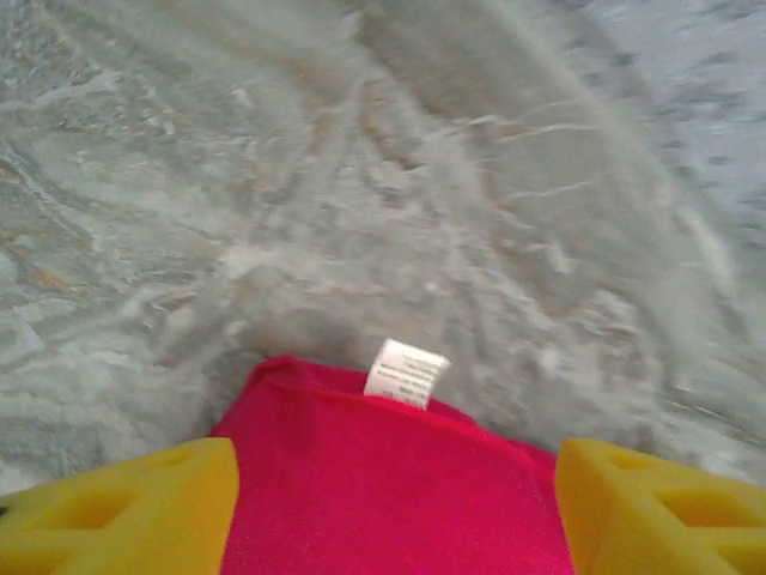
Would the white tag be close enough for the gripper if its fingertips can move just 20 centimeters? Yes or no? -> yes
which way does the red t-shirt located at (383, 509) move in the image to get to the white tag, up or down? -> up
